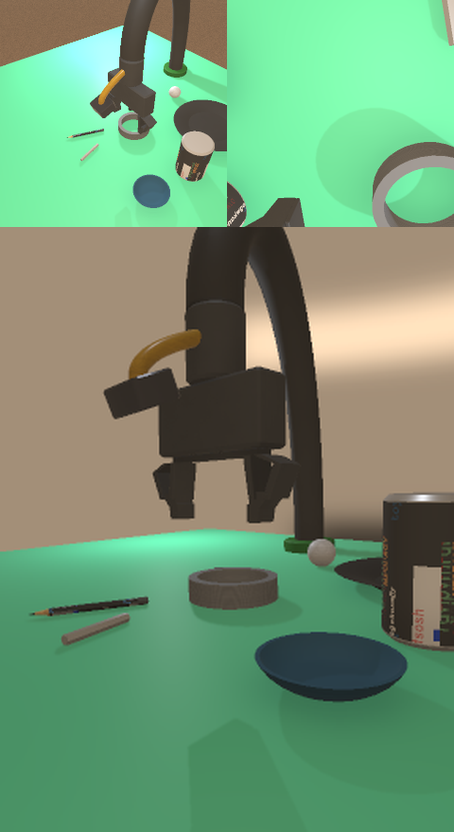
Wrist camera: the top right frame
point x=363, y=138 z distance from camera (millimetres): 192
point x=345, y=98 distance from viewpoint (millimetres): 184
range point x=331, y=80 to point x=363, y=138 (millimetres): 54
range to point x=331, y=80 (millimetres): 181
